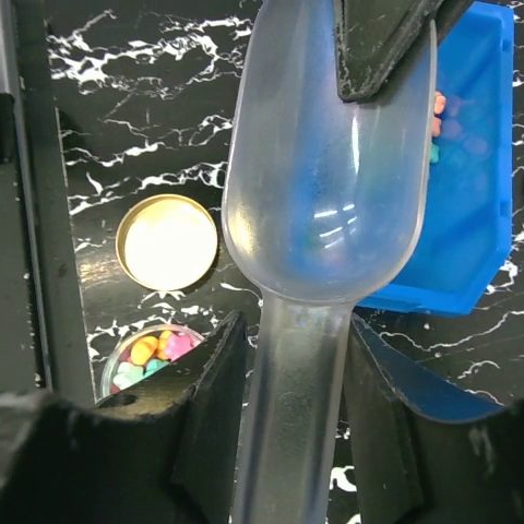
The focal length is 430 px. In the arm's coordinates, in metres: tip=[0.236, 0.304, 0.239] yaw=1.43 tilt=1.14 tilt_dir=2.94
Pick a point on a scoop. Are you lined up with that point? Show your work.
Scoop: at (328, 174)
Where the gripper would land if lowered vertically: (294, 322)
Gap right in the image ≈ 0.009 m
Gap up in the image ≈ 0.046 m
Image right, in the arm's axes = (cos(yaw), sin(yaw)) = (cos(1.43), sin(1.43)) = (0.140, 0.990)
Image up, in the arm's axes = (-sin(yaw), cos(yaw)) = (-0.990, 0.140)
Move = gap right × image right + gap up × image up = 0.009 × (0.140, 0.990) + 0.046 × (-0.990, 0.140) = (-0.044, 0.015) m
Goal = tip + move = (0.236, 0.304) + (-0.044, 0.015) = (0.192, 0.319) m
Length of the move = √((-0.044)² + 0.015²) = 0.046 m
Lined up (within 0.02 m)? 0.046 ≥ 0.02, so no
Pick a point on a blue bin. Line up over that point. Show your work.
Blue bin: at (463, 248)
Where the gripper would land if lowered vertically: (294, 322)
Gap right in the image ≈ 0.153 m
Gap up in the image ≈ 0.081 m
Image right, in the arm's axes = (cos(yaw), sin(yaw)) = (cos(1.43), sin(1.43)) = (0.140, 0.990)
Image up, in the arm's axes = (-sin(yaw), cos(yaw)) = (-0.990, 0.140)
Move = gap right × image right + gap up × image up = 0.153 × (0.140, 0.990) + 0.081 × (-0.990, 0.140) = (-0.059, 0.163) m
Goal = tip + move = (0.236, 0.304) + (-0.059, 0.163) = (0.177, 0.467) m
Length of the move = √((-0.059)² + 0.163²) = 0.173 m
Already lined up (within 0.02 m)? 0.173 ≥ 0.02, so no
